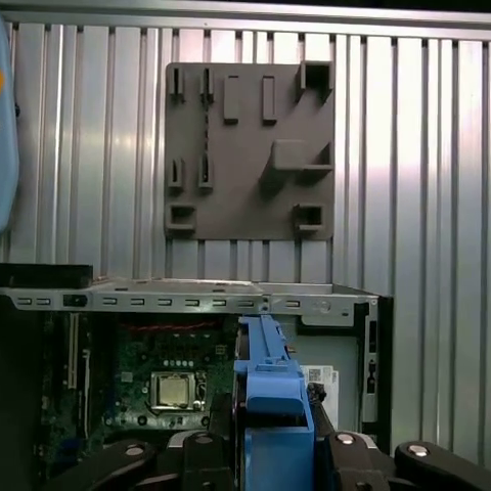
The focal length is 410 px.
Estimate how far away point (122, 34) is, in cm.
50.1
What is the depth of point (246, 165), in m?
0.493
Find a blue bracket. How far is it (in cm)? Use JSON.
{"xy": [279, 452], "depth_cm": 12.0}
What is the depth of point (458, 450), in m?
0.506
